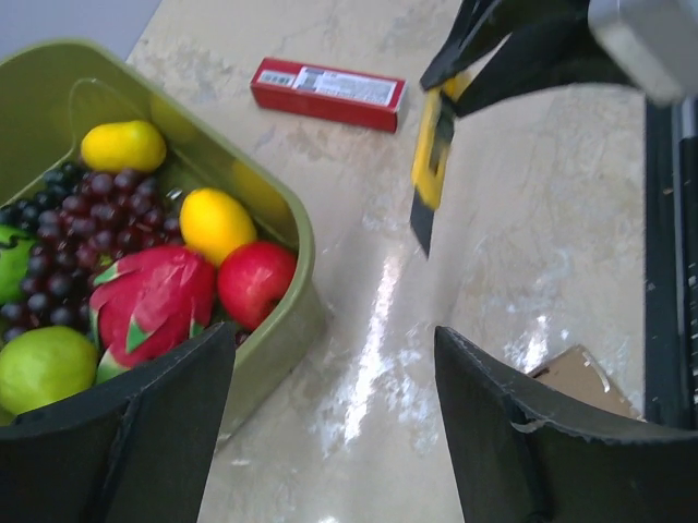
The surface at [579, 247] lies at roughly 44.1 centimeters from the camera.
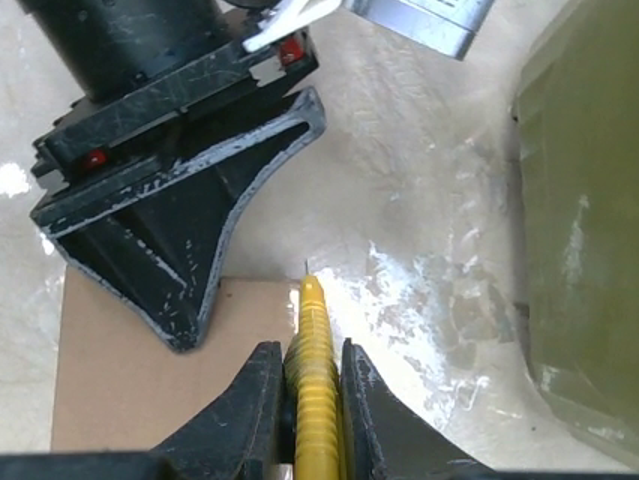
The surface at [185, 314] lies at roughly 22.9 centimeters from the camera.
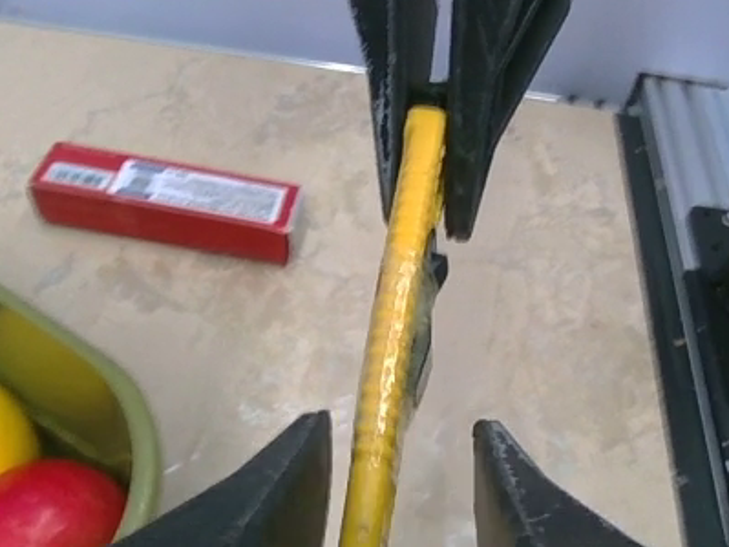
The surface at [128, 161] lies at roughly 55.1 centimeters from the camera.
